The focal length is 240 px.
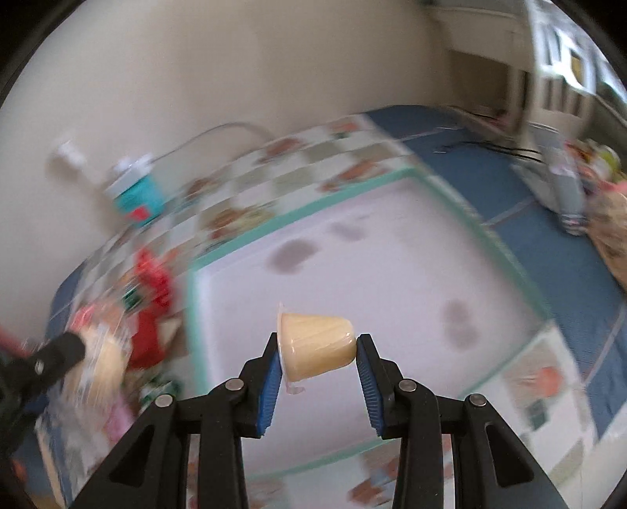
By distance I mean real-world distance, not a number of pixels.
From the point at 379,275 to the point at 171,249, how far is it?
1.037 feet

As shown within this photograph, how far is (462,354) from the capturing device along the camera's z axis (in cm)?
16.5

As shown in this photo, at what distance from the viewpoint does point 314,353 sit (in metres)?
0.110

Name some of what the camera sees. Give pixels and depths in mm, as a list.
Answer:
- small yellow jelly cup (316, 345): 111 mm

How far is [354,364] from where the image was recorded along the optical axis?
185mm

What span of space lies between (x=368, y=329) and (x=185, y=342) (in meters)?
0.198

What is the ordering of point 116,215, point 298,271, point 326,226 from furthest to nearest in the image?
point 116,215, point 326,226, point 298,271

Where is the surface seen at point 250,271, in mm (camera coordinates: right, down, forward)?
(-75, -5, 262)

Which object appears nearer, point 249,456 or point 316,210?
point 249,456

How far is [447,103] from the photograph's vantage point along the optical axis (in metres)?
0.418

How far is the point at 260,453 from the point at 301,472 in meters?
0.038

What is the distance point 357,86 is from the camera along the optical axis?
39.9cm

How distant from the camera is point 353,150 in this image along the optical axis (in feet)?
1.170

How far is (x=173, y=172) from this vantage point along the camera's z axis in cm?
42.3

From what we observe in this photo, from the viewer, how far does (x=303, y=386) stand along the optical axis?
18.4 centimetres

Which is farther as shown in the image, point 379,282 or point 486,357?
point 379,282

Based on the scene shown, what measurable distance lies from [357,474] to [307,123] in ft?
1.889

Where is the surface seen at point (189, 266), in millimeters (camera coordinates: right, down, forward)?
(-177, -13, 300)
